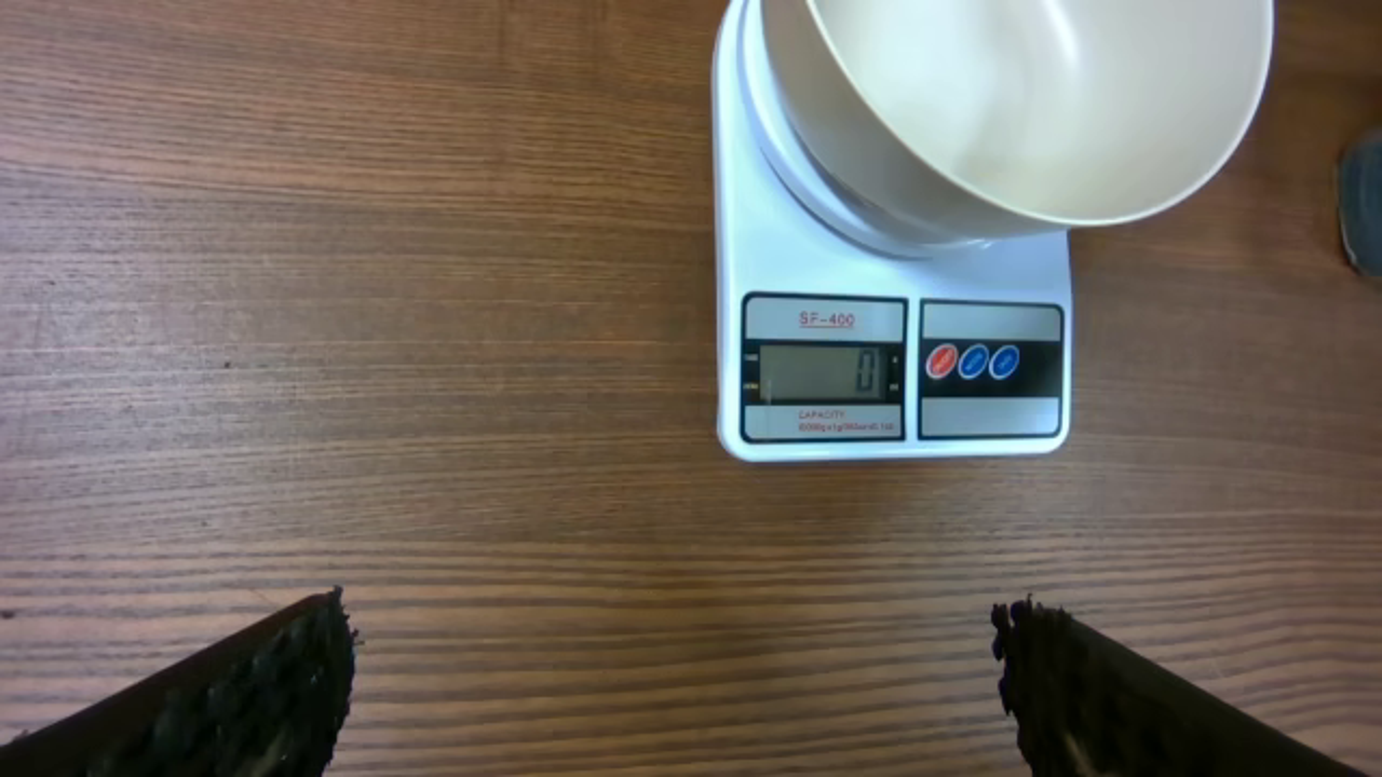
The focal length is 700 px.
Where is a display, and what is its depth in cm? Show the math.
Pixel: (804, 370)
Edges: (822, 346), (822, 400)
Size in the image = 400 − 346 = 54 px
True size ≈ 2.0 cm
Distance = focal length × true size ÷ size in the image = 700 × 2.0 ÷ 54 = 25.9 cm
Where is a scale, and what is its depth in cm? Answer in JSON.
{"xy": [895, 322], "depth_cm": 27.0}
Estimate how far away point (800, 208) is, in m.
0.26
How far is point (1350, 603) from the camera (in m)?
0.34
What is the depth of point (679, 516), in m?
0.27
